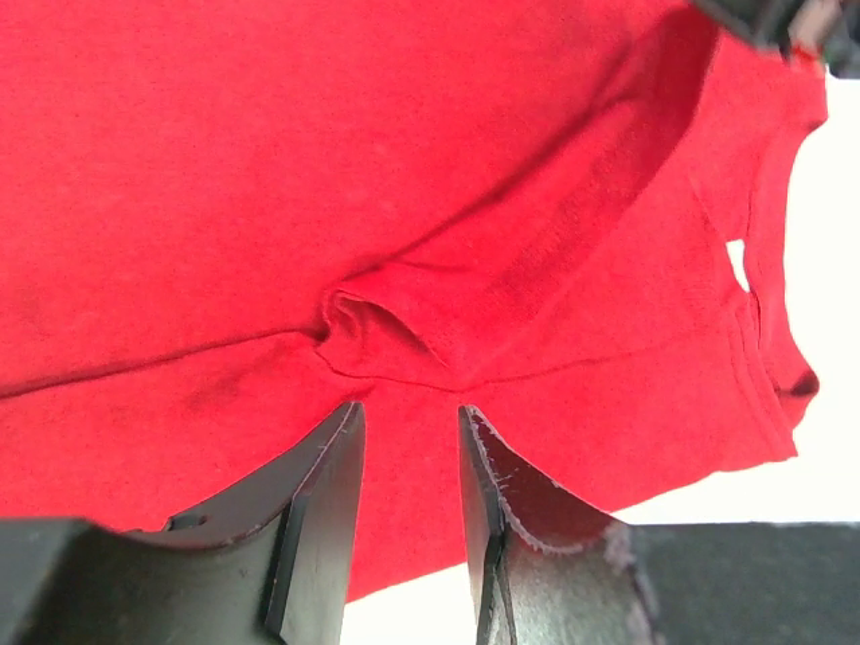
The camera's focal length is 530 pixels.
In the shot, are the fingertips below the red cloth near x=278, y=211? Yes.
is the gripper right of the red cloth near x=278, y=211 Yes.
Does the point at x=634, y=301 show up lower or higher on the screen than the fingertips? In the photo, the point at x=634, y=301 appears higher than the fingertips.
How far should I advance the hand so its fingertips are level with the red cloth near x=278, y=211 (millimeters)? 86 mm ahead.
